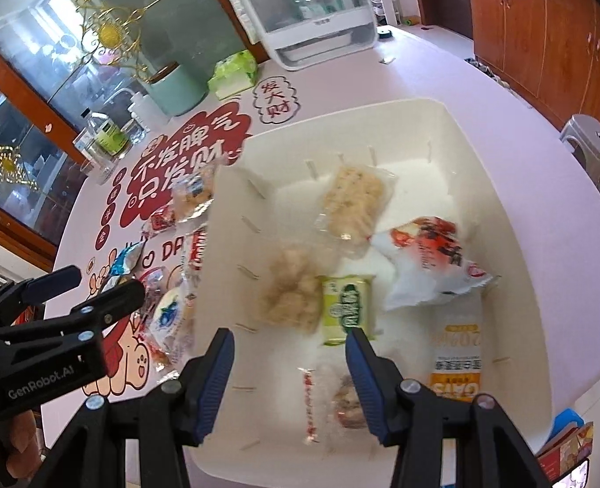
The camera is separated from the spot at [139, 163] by 55.8 cm.
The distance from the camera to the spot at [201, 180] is 34.3 cm.
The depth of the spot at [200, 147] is 47.4 cm.
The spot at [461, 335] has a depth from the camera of 17.8 cm.
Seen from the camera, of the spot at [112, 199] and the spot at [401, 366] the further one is the spot at [112, 199].
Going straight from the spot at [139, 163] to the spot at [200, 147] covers 21.8 cm.
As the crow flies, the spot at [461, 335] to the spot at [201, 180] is 34.9 cm.
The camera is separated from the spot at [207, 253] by 21.8 cm.
